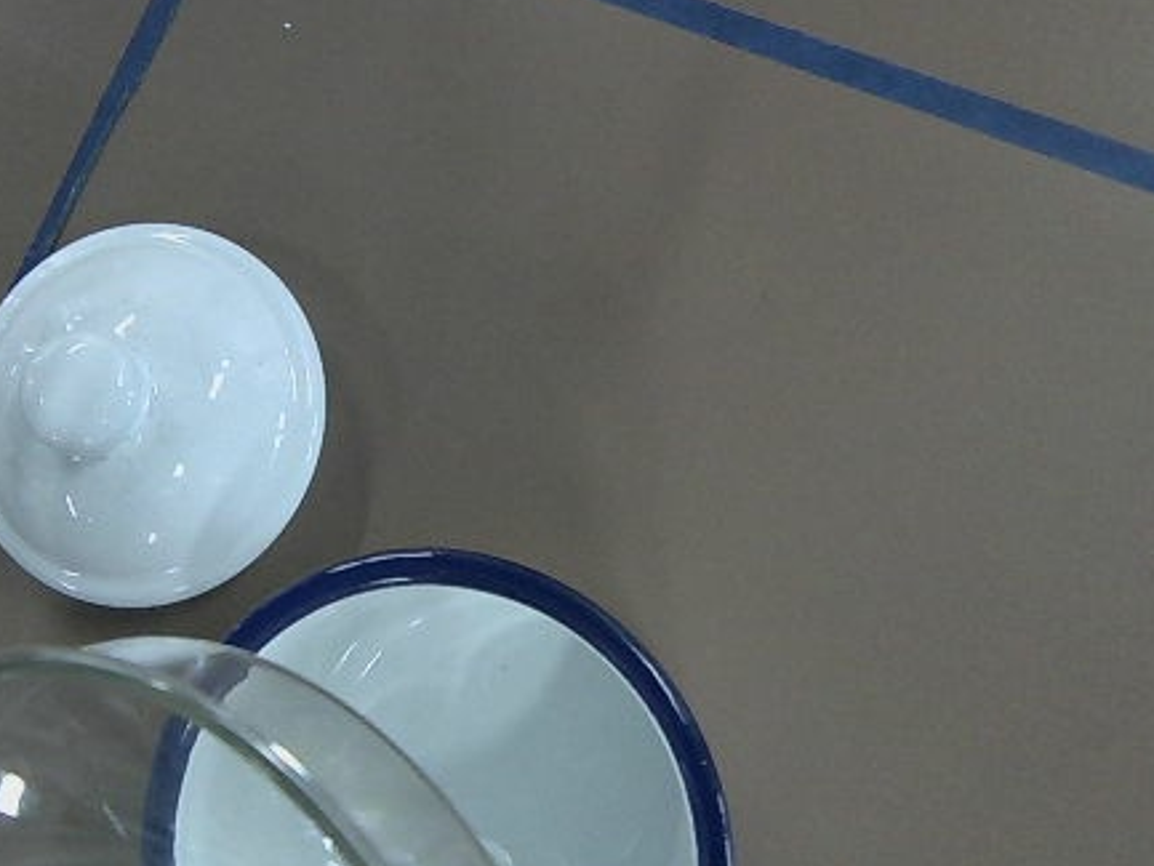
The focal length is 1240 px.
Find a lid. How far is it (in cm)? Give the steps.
Pixel: (145, 385)
Opposite edges: (142, 225), (142, 603)
Size in the image = 603 - 225 = 378 px
Actual size: about 10.4 cm
Depth = focal length * actual size / size in the image = 1240 * 10.4 / 378 = 34.1 cm
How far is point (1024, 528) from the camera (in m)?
0.31
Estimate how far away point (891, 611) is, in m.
0.31
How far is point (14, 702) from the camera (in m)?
0.25
